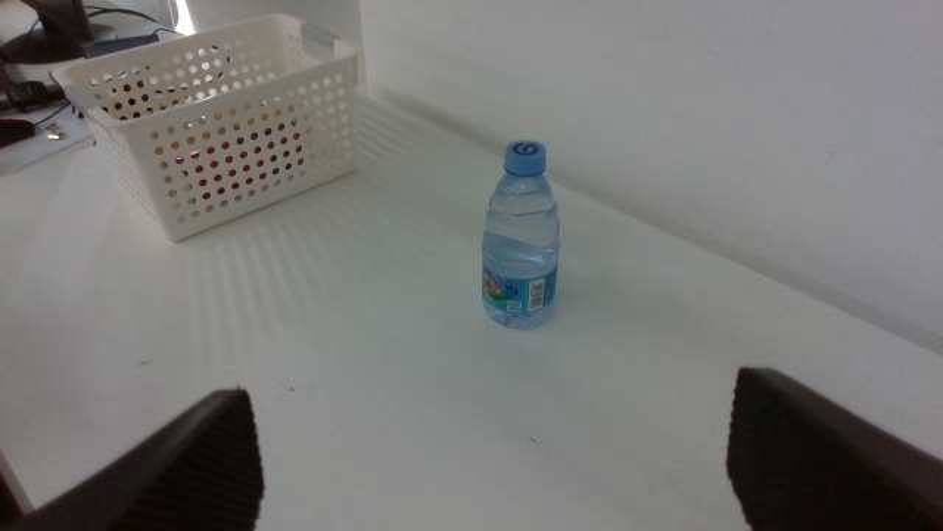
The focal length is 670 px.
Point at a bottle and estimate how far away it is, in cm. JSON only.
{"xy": [523, 244], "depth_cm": 53.0}
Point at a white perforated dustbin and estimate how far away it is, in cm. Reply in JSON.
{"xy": [223, 124], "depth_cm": 66.1}
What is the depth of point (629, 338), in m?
0.593
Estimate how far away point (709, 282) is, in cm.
65.8
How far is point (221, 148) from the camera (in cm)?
67.6
